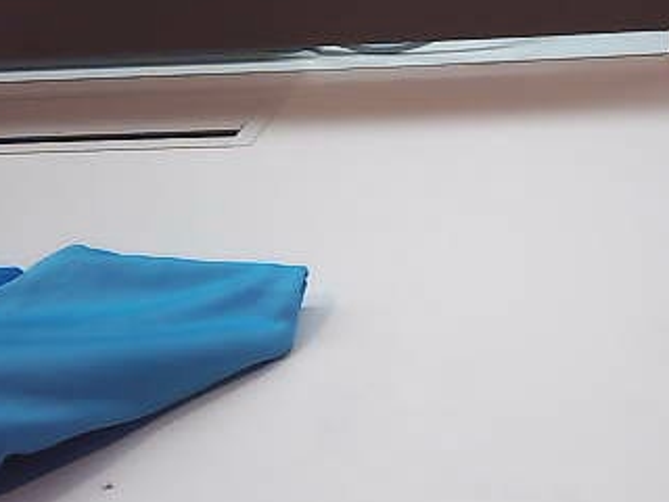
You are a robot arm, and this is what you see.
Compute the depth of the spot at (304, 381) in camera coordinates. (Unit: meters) Approximately 0.404 m.
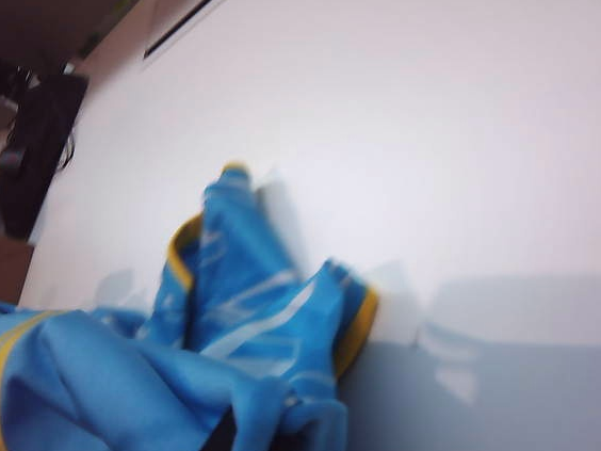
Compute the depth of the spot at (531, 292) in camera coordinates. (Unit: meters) Approximately 0.198 m.
